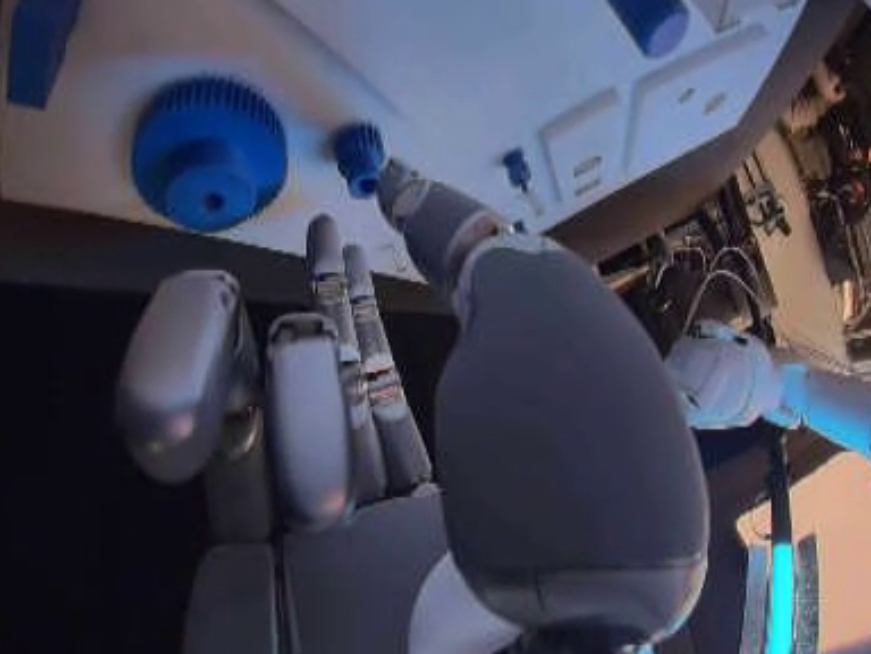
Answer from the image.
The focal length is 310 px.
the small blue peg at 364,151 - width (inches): 0.8
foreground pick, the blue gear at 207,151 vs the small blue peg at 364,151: blue gear
